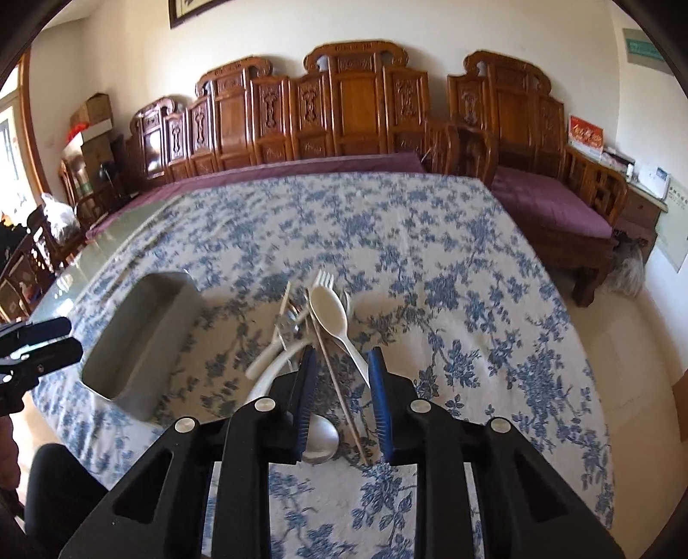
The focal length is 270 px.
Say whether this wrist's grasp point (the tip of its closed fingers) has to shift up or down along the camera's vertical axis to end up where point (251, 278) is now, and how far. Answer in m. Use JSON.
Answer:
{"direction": "up", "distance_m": 0.054}

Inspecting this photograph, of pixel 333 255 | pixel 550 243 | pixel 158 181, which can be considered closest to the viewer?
pixel 333 255

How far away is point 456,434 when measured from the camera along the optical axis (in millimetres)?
61

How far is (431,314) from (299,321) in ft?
0.517

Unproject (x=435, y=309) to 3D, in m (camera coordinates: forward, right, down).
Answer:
(0.313, 0.115, 0.023)

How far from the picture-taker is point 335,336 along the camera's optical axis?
278 millimetres

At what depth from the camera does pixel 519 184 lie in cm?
83.3

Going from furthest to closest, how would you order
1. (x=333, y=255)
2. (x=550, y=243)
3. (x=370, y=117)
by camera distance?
(x=370, y=117), (x=550, y=243), (x=333, y=255)

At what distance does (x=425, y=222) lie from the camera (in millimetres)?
465

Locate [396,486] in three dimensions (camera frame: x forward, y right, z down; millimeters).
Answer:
(174, 45, 164)

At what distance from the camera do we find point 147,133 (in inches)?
49.25

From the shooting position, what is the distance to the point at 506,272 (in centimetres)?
35.0

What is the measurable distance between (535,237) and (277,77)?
4.646 ft

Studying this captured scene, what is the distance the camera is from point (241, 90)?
1087mm

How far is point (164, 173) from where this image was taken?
139.7cm

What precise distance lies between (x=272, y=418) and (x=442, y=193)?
61.7 centimetres

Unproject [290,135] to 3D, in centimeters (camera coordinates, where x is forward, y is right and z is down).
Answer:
(120.4, -27.1, -81.2)

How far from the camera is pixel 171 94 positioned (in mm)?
1113

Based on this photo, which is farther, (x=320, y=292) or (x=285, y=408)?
(x=320, y=292)

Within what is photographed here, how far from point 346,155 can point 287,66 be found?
0.641 metres

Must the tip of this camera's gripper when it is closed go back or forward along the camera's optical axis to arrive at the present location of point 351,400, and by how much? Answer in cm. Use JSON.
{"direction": "forward", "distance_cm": 11.0}

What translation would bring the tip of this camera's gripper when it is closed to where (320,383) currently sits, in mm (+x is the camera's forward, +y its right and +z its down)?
(126, -23, 58)

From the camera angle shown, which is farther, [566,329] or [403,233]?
[403,233]

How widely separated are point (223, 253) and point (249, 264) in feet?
0.261

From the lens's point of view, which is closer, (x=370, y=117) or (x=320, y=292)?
(x=320, y=292)

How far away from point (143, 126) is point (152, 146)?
200mm

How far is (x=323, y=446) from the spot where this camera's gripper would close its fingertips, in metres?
0.128
